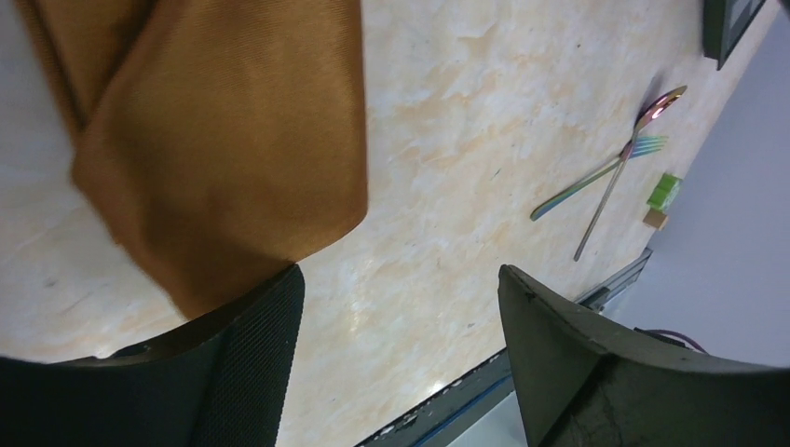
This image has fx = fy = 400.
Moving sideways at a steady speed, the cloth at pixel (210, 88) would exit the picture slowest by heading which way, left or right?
right
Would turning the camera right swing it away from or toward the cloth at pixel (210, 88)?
away from
